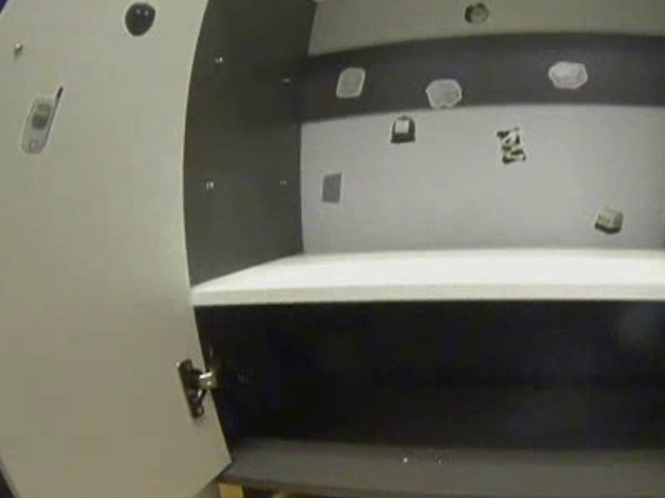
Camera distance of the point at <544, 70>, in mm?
616 mm.
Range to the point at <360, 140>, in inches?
28.4 in.
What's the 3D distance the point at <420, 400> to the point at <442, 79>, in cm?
47.3 cm.
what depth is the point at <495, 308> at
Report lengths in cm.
64.4 cm.
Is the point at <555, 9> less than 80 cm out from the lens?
Yes.
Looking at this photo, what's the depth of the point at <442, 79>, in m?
0.671 m.
